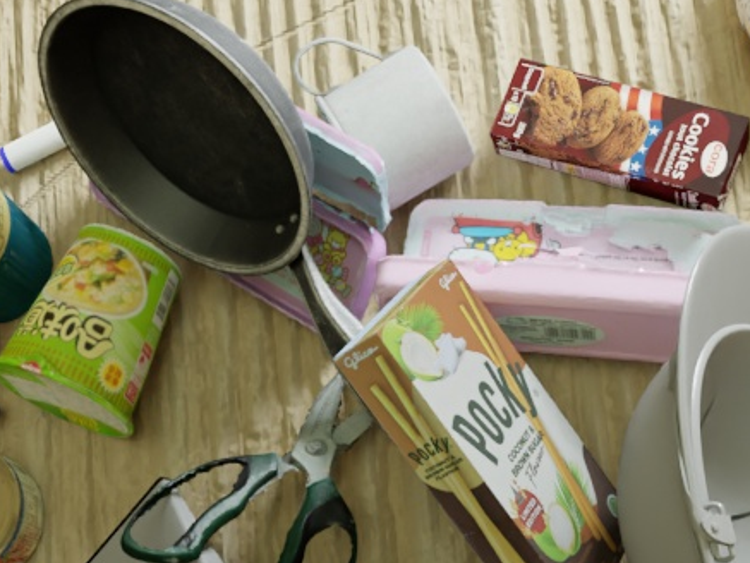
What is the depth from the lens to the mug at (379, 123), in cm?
94.8
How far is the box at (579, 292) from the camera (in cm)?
91.1
